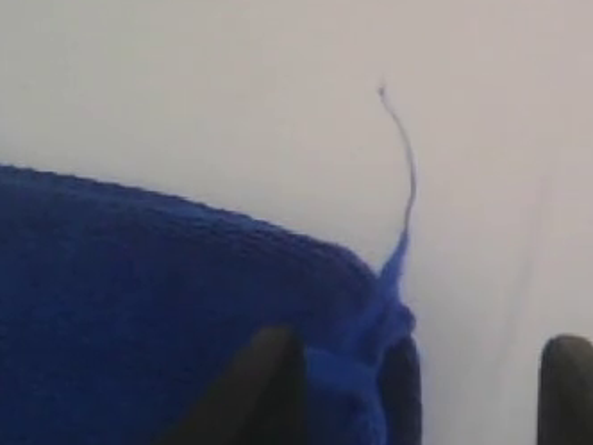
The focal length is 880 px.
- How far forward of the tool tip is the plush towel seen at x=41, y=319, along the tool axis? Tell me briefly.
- 3.9 centimeters.
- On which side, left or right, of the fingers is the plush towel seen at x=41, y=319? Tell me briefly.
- I'm going with left.
